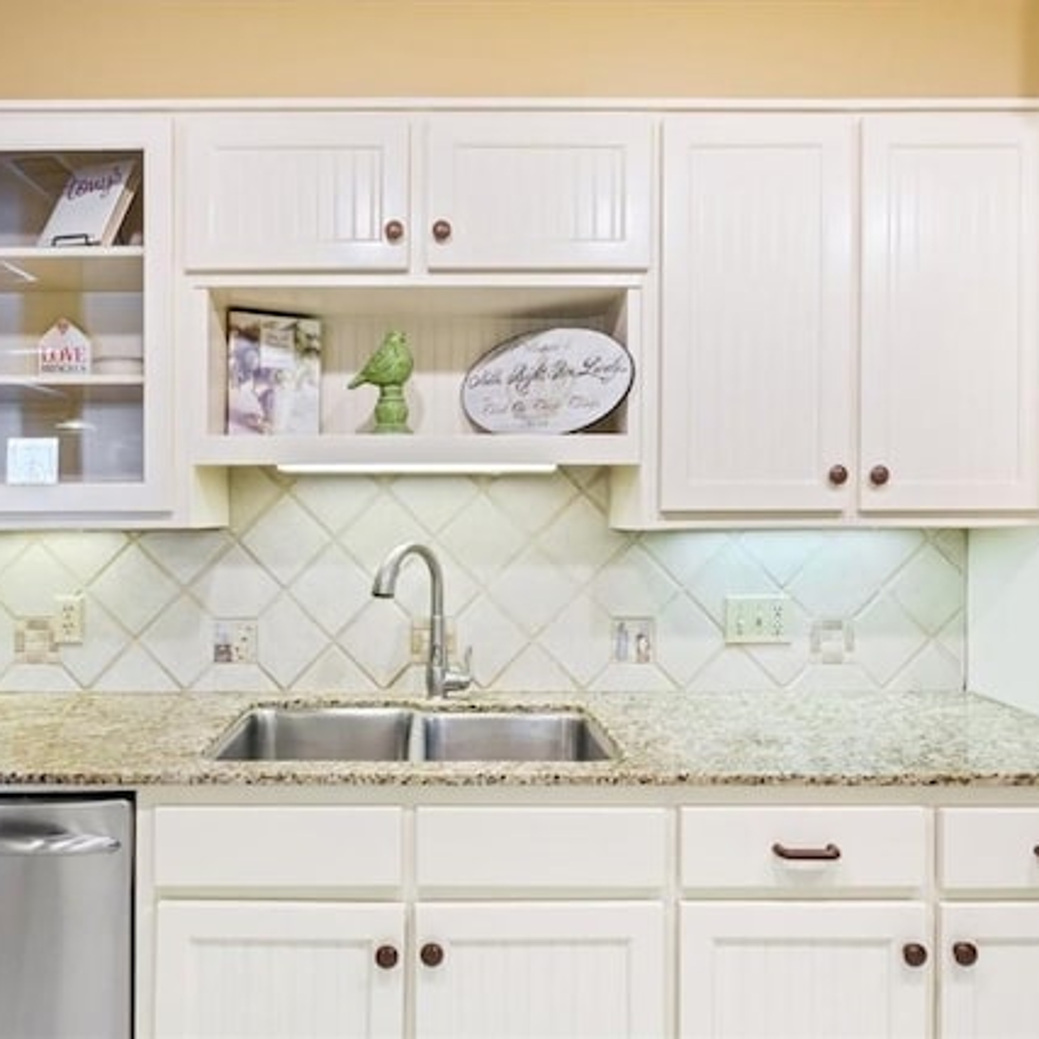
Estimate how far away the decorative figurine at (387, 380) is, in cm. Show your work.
Edge pixels: (392, 331), (386, 433)
Real span ≈ 21.2 cm
Span in the image = √((392 - 386)² + (433 - 331)²) = 102 px
Focal length ≈ 910 px
Distance = focal length × real span / span in the image = 910 × 21.2 / 102 = 189.1 cm
